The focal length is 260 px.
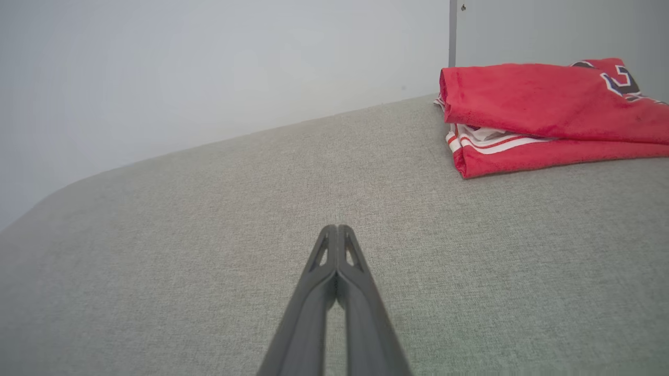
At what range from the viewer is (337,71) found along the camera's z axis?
581 mm

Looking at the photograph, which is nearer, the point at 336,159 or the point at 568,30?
the point at 336,159

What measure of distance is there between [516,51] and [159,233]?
82.0cm

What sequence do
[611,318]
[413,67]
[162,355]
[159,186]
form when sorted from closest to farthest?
[611,318] → [162,355] → [159,186] → [413,67]

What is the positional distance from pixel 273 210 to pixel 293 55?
445 millimetres

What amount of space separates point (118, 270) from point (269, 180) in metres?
0.174

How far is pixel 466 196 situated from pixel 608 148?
0.132 m

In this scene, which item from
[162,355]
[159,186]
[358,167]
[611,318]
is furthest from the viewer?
[159,186]

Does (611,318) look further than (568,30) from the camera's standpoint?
No

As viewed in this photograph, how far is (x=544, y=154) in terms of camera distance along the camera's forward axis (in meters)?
0.213

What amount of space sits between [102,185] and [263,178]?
0.414 m

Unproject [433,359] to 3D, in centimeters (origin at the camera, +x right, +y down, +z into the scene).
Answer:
(5.3, 9.3, 13.6)

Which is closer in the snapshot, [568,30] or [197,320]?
[197,320]

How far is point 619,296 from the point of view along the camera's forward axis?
0.131 metres

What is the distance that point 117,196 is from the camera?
40.1cm

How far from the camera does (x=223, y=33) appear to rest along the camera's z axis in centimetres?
54.1

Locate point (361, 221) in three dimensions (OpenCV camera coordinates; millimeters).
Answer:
(24, 29, 212)

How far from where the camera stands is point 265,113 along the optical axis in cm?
64.6

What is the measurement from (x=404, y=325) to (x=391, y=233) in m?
0.065

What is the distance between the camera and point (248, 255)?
0.217m

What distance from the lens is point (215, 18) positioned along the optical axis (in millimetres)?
524

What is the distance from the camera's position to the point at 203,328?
0.182 meters

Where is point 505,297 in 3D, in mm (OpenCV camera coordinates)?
(100, 65, 147)
